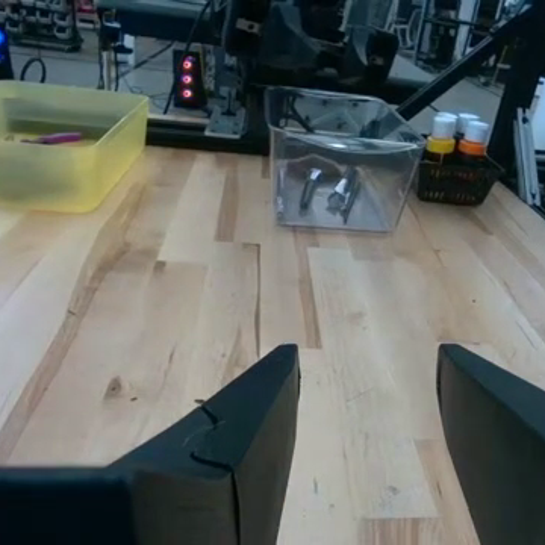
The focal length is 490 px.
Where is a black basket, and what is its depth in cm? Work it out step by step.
Position in the image: (451, 183)
Opposite edges: (458, 205), (459, 165)
Apparent size = sqrt((459 - 458)^2 + (205 - 165)^2) = 40 px
True size ≈ 5.1 cm
Distance from the camera = focal length * true size / apparent size = 490 * 5.1 / 40 = 62.5 cm
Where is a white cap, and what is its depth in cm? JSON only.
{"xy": [476, 133], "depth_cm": 59.7}
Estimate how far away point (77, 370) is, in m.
0.292
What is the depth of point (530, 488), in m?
0.069
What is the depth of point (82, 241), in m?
0.427
